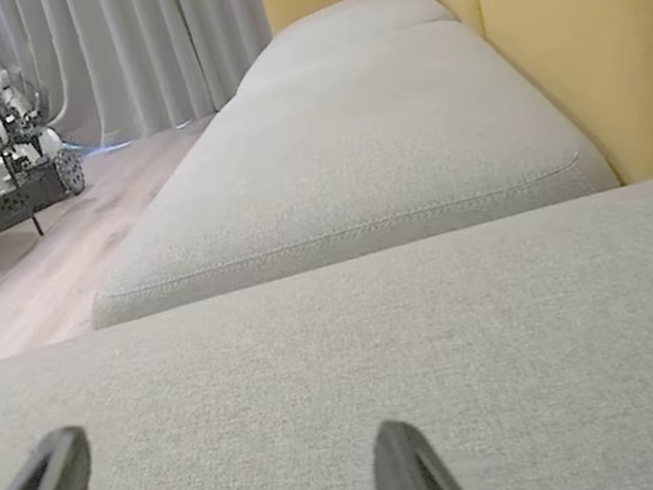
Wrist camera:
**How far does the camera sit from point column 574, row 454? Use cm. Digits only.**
28.1

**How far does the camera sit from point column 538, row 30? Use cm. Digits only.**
103.3

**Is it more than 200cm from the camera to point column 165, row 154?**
Yes

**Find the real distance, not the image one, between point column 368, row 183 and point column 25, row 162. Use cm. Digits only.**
264.5

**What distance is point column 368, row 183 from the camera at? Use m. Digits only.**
0.771

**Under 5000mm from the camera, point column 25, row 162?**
Yes

